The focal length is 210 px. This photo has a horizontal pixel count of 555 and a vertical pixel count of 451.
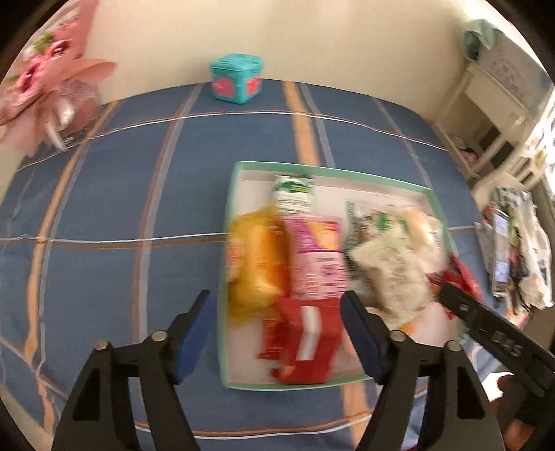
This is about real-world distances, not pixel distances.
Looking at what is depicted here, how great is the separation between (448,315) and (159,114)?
1.910 feet

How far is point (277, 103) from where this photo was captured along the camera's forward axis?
34.9cm

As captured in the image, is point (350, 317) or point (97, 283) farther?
point (97, 283)

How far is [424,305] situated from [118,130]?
535 mm

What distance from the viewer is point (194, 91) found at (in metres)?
0.355

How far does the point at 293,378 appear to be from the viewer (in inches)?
5.81

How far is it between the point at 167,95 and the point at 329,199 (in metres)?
0.410

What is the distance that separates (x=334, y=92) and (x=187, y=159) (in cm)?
38.4

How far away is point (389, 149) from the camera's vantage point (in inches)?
13.11

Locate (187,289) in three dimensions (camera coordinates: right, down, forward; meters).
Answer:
(-0.090, 0.052, 0.198)

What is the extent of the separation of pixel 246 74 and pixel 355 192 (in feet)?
0.888

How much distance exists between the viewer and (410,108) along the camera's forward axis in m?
0.457

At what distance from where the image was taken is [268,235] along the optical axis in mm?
185

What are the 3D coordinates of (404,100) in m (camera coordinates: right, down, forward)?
(0.370, -0.399, 0.436)

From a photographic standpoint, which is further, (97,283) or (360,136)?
(360,136)

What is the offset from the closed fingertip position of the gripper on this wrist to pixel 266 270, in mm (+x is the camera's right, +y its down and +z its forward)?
(-7, -9, 37)

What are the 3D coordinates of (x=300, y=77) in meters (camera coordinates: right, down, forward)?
(0.057, -0.381, 0.397)

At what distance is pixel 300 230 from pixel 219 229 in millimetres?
93

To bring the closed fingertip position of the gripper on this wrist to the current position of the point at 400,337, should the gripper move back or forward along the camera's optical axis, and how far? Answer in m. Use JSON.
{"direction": "back", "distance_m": 0.062}

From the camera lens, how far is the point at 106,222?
0.213m

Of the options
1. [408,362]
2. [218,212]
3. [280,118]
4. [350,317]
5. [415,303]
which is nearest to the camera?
[408,362]

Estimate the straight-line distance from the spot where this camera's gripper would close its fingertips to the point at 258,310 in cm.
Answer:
4.5

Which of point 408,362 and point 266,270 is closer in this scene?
point 408,362

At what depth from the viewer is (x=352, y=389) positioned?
6.64 inches

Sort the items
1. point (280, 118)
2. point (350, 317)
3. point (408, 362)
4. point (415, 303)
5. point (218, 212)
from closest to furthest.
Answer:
1. point (408, 362)
2. point (350, 317)
3. point (415, 303)
4. point (218, 212)
5. point (280, 118)

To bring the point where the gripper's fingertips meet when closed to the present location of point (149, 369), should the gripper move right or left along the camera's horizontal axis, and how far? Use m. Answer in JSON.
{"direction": "left", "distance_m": 0.041}

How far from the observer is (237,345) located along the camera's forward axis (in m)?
0.179
